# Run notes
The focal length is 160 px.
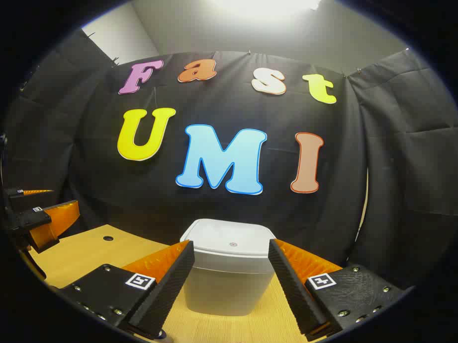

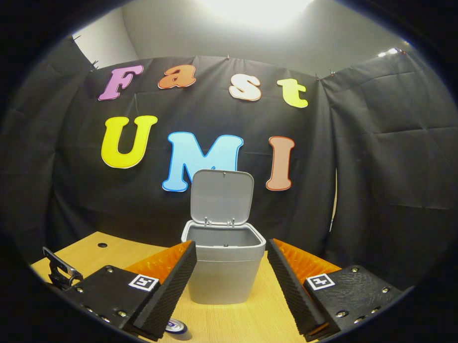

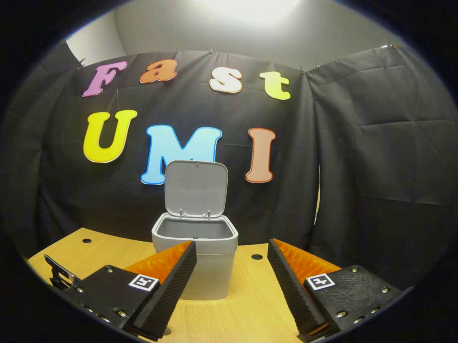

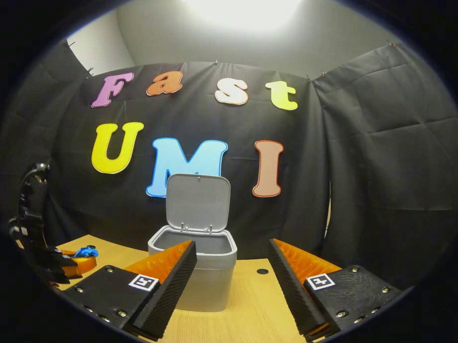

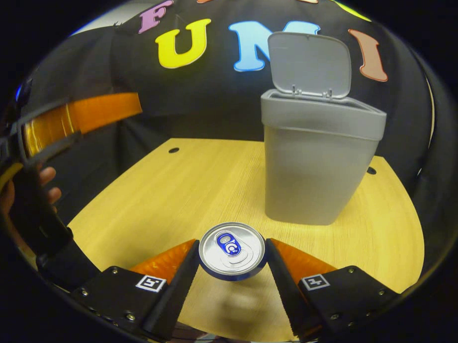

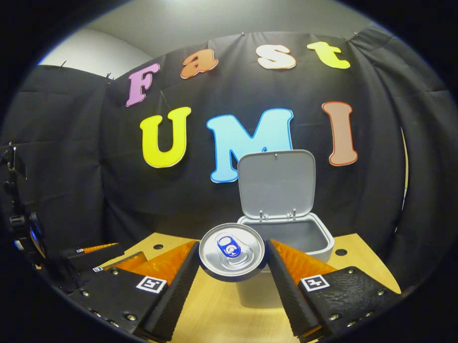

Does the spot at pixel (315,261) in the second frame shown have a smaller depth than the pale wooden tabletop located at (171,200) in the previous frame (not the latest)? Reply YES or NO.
YES

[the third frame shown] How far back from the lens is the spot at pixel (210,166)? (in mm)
roughly 463 mm

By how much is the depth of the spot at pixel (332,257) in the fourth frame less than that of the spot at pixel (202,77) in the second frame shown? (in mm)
186 mm

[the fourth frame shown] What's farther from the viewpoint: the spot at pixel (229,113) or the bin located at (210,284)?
the spot at pixel (229,113)

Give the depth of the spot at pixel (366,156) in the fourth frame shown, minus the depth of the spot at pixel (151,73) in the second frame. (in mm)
-199 mm

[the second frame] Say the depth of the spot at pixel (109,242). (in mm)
roughly 565 mm

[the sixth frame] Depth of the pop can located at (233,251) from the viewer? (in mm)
roughly 118 mm

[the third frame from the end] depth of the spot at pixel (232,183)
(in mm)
roughly 689 mm

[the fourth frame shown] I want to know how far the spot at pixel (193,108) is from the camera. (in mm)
roughly 720 mm

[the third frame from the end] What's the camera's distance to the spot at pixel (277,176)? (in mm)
roughly 734 mm

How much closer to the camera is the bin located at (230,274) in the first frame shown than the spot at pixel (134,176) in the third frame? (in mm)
399 mm

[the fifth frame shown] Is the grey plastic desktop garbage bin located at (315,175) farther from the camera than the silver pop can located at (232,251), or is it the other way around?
the grey plastic desktop garbage bin

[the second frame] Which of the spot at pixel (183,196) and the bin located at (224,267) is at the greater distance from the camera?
the spot at pixel (183,196)

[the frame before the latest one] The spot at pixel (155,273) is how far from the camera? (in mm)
roughly 76 mm

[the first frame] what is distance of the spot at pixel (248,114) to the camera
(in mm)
roughly 652 mm

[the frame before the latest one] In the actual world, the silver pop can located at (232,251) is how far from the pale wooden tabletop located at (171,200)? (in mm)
roughly 348 mm

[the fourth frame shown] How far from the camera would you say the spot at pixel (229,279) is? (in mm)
roughly 288 mm

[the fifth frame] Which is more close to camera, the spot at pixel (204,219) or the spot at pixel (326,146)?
the spot at pixel (326,146)

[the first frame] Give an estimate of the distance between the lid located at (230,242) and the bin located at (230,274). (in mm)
roughly 71 mm

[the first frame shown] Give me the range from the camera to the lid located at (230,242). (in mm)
roughly 268 mm

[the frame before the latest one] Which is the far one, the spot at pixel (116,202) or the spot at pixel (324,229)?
the spot at pixel (116,202)

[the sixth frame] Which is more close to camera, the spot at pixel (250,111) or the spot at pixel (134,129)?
the spot at pixel (250,111)

